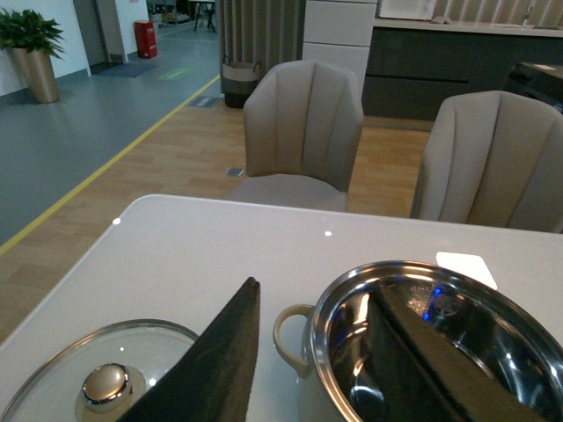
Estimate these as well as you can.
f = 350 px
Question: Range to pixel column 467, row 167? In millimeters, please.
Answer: 1061

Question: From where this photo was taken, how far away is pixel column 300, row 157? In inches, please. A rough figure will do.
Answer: 59

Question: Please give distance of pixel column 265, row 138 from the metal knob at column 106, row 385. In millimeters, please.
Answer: 1206

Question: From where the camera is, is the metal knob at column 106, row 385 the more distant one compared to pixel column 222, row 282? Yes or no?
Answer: no

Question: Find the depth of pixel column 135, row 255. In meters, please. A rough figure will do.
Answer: 0.64

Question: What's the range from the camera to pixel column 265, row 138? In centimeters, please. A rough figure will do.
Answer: 145

